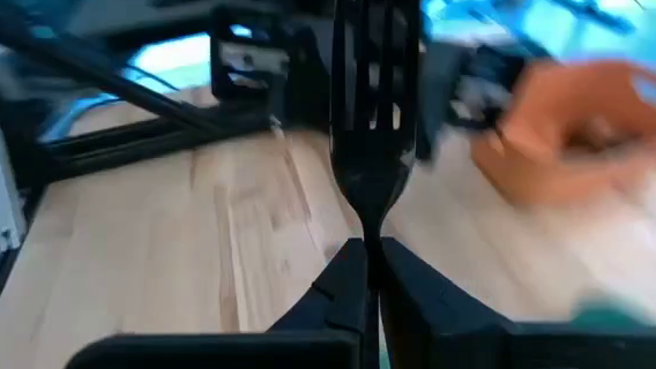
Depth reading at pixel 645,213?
Roughly 35.9 cm

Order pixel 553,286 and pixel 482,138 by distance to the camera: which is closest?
Pixel 553,286

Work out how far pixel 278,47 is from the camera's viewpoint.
Roughly 20.8 cm

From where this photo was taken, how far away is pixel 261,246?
Roughly 38.1 cm

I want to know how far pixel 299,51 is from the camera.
Roughly 20.4 cm

